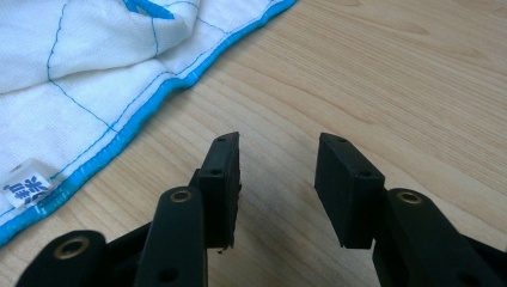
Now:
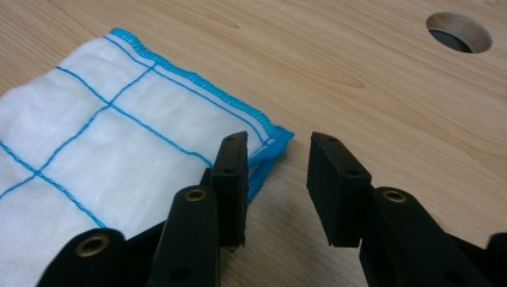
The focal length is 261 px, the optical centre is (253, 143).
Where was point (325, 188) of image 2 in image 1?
on the gripper
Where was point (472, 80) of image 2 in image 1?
out of view
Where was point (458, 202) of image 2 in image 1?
[438, 21]
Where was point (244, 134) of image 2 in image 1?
on the gripper
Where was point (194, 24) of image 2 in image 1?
out of view
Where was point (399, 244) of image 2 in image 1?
on the gripper
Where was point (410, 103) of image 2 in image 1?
out of view
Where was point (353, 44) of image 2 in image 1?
out of view
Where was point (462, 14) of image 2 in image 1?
out of view
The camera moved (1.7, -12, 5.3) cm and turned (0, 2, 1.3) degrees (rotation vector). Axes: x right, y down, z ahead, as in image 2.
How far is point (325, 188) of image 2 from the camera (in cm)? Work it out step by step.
Same point in image 1: it moves with the camera, so can't triangulate
Estimated depth ≈ 8.4 cm
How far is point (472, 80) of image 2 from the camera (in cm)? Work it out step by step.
Same point in image 1: out of view, so can't triangulate
Estimated depth ≈ 17.7 cm
